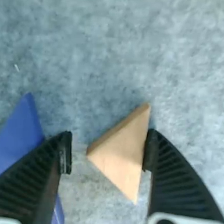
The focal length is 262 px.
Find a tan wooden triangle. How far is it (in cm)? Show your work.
Position in the image: (120, 149)
Edges: (90, 145), (143, 153)
Apparent size = sqrt((143 - 90)**2 + (153 - 145)**2) = 54 px
True size ~ 2.4 cm
Distance from the camera = focal length * true size / apparent size = 262 * 2.4 / 54 = 11.6 cm
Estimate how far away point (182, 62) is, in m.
0.109
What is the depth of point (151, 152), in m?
0.106
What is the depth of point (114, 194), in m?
0.129
